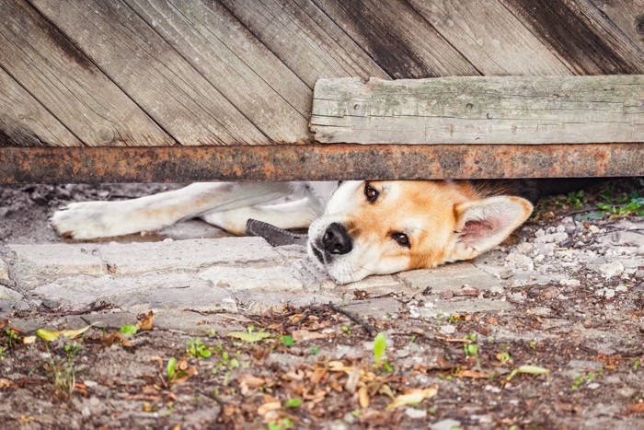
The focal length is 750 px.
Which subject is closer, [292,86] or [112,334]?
[112,334]

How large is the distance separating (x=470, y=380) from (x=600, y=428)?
52 centimetres

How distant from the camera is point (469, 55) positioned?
4160 mm

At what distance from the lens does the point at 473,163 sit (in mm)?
4305

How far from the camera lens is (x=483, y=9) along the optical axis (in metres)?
4.09

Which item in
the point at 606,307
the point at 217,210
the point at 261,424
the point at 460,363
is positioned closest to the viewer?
the point at 261,424

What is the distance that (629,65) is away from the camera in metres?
4.27

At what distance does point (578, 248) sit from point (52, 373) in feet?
10.6

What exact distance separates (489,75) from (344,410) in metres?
2.31

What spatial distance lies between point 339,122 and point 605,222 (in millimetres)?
2141

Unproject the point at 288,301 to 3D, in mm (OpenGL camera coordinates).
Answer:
(-169, -436, -3783)

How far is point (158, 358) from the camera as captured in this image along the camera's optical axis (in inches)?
117

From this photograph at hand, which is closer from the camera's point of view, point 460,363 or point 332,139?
point 460,363

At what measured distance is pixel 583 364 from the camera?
3.06 m

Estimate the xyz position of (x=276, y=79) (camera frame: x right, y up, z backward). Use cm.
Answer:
(-25, 74, -411)

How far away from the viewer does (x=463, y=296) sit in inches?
154

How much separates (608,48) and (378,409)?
105 inches

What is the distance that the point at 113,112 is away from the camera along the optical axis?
4.07m

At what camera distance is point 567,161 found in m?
4.34

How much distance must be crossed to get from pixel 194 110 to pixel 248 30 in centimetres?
52

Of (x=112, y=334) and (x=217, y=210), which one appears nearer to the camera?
(x=112, y=334)

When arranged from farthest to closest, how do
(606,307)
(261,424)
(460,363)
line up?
(606,307), (460,363), (261,424)

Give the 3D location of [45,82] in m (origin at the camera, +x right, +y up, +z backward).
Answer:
(-1.48, 0.71, -4.00)
